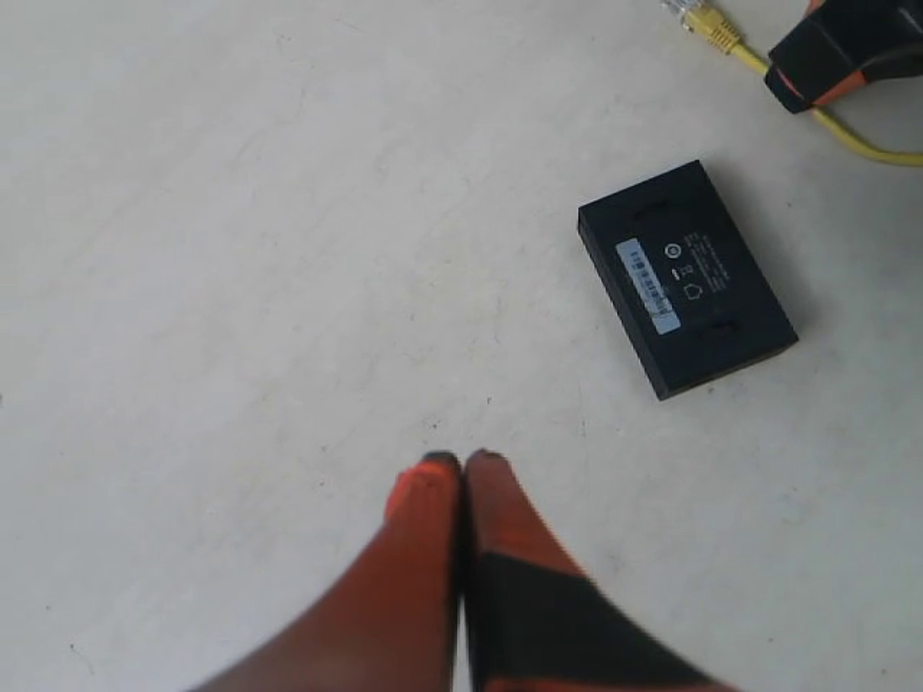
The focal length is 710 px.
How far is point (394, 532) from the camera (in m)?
0.088
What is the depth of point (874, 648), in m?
0.250
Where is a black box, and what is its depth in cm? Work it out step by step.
Position in the image: (697, 306)
Edges: (640, 185), (729, 371)
Size in pixels = sqrt((729 - 640)^2 + (371 - 185)^2) = 206 px
Real size: about 8.0 cm
Depth = focal length * real size / size in pixels = 710 * 8.0 / 206 = 27.6 cm
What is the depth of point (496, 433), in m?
0.285
